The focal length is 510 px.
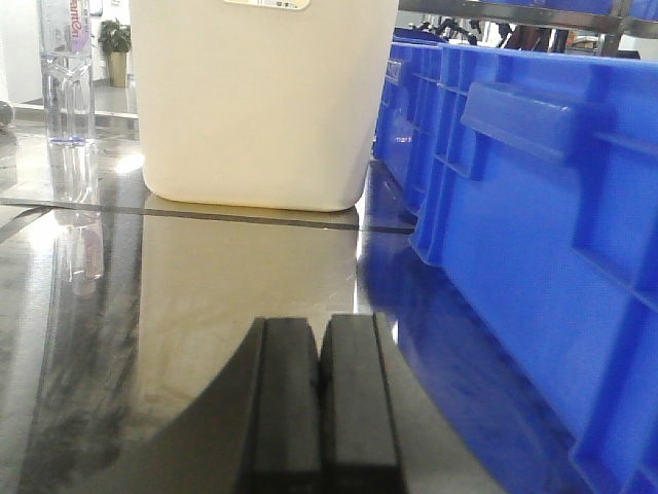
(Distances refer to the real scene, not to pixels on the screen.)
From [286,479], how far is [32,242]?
0.381 meters

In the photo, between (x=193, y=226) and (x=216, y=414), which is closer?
(x=216, y=414)

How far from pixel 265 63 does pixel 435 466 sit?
0.411 m

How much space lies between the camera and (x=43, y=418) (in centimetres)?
22.3

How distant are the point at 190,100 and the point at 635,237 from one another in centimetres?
36.2

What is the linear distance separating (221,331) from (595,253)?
0.198m

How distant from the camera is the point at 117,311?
30.7 centimetres

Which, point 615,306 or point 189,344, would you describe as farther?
point 189,344

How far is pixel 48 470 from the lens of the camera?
7.75 inches

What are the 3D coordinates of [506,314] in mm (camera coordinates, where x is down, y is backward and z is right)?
(52, -297, 107)

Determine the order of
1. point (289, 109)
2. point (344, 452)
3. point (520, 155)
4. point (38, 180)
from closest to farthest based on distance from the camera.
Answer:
point (344, 452), point (520, 155), point (289, 109), point (38, 180)

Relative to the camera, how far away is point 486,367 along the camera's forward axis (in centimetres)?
28.6

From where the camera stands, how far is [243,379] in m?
0.088

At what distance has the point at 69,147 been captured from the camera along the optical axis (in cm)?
64.1

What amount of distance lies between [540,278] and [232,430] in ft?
0.734

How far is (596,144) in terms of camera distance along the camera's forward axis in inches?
8.28

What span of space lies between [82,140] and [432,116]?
0.456m

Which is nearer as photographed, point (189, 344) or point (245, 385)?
point (245, 385)

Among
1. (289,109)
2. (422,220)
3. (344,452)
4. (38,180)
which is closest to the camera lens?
(344,452)

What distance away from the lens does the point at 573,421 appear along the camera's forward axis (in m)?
0.230

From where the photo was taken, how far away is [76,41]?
0.619 m

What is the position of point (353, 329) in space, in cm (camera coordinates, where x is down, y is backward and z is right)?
(2.1, -10.4, 0.6)

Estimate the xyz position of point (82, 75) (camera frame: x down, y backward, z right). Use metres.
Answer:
(-0.188, -0.642, -0.300)
